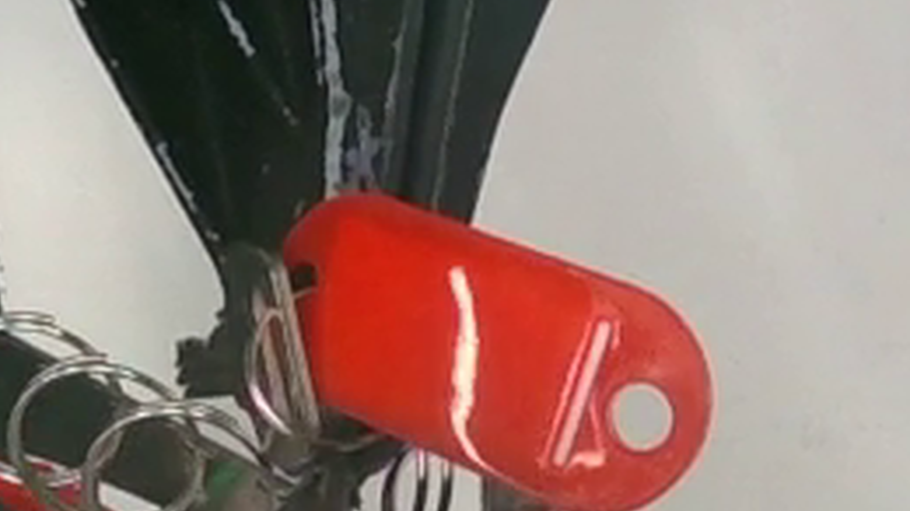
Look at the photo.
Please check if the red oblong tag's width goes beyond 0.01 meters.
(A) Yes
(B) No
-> A
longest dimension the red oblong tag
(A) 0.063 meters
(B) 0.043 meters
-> B
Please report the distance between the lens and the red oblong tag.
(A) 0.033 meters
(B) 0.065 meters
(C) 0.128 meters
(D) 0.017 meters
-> C
